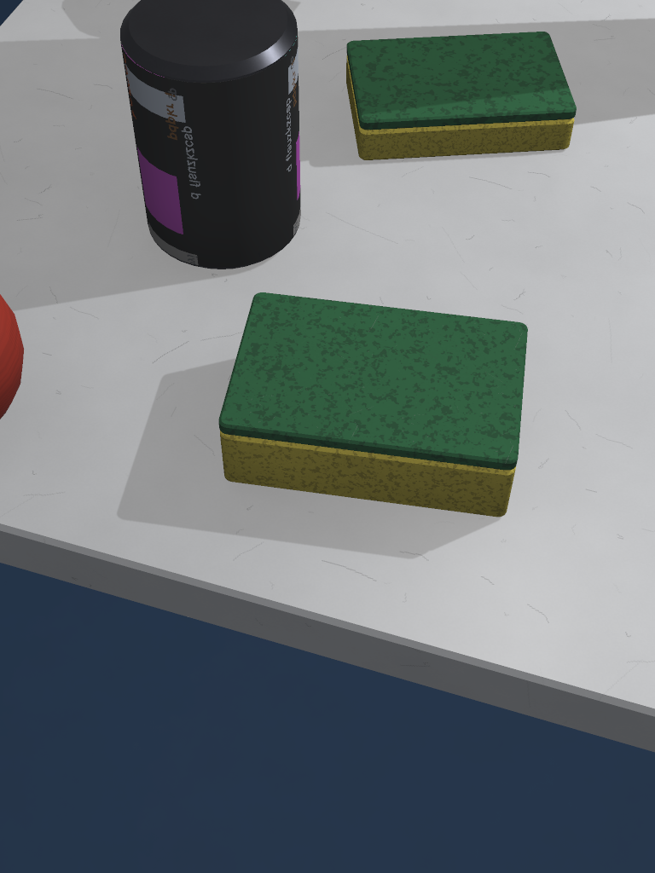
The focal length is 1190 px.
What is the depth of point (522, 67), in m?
0.62
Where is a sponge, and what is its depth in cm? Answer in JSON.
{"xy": [458, 95], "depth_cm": 60.2}
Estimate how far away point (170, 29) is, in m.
0.49
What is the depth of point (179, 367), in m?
0.52
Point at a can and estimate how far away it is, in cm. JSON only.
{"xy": [216, 126], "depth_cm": 49.1}
